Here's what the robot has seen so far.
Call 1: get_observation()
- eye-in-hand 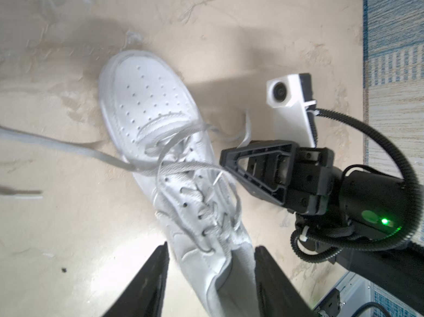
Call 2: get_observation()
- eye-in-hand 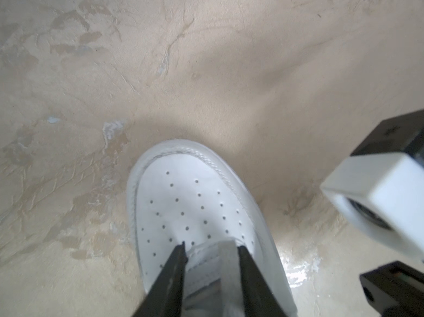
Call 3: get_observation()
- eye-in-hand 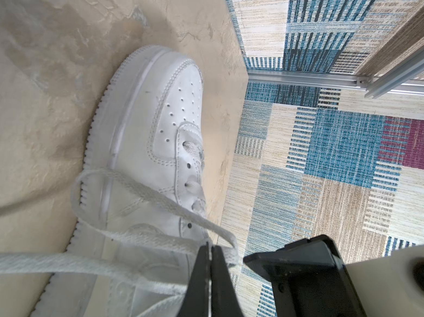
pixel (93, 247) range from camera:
0.12 m
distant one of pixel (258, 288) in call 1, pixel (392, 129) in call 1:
pixel (392, 129) in call 1
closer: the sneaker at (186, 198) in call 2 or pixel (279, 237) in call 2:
the sneaker at (186, 198) in call 2
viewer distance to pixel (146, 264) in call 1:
0.08 m
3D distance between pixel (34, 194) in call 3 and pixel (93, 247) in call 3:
0.05 m
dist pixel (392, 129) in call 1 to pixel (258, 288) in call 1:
0.60 m
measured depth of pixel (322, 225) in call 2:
0.19 m
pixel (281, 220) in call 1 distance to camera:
0.35 m
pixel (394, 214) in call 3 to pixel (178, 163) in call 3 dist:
0.74 m
